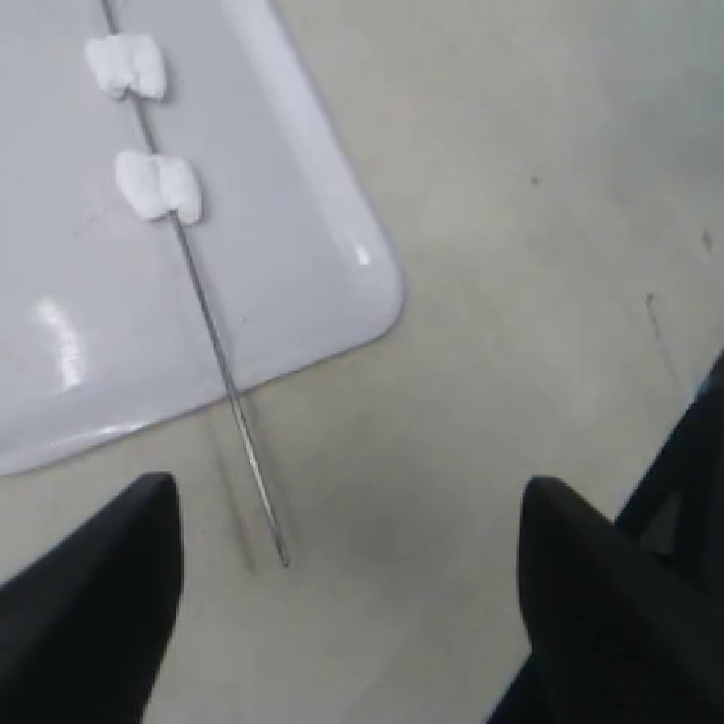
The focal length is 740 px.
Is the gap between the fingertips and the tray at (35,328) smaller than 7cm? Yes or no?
no
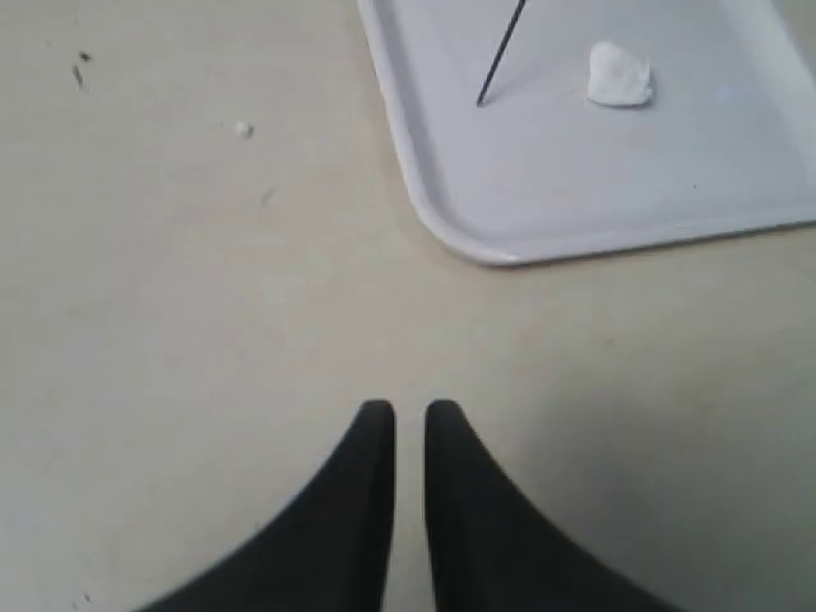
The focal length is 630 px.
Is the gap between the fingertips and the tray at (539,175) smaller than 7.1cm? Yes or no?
no
